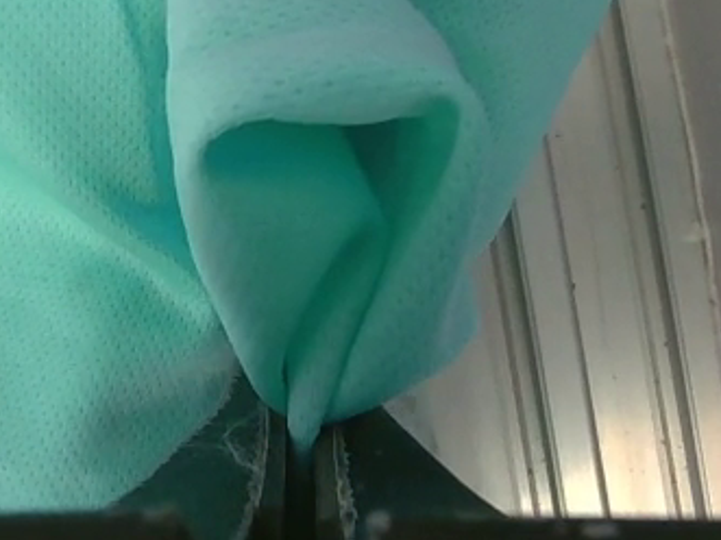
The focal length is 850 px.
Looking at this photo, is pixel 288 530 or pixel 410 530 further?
pixel 288 530

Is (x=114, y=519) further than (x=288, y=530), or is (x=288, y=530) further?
(x=288, y=530)

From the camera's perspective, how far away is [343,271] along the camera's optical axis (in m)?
0.112

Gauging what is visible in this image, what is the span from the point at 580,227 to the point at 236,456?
12.8cm

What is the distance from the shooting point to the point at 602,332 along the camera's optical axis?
7.97 inches

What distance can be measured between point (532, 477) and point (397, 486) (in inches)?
4.79

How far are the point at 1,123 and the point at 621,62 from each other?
0.140 metres

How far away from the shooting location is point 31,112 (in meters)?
0.129

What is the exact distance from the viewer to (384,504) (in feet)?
0.262

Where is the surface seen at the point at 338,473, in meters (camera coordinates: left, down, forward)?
(0.002, 0.021, 0.088)

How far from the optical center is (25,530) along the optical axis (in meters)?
0.034

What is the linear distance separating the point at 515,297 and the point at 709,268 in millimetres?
46

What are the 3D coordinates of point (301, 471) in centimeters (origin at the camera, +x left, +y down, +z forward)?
(0.6, 2.1, 9.1)

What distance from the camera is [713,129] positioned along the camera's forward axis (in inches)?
7.37

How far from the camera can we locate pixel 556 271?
200mm

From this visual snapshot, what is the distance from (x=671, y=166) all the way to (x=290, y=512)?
5.86 inches

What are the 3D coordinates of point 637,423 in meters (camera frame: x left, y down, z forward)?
(-0.065, 0.036, 0.205)

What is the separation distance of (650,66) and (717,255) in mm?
46

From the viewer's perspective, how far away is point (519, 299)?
0.652ft

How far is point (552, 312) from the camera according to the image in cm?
20.0
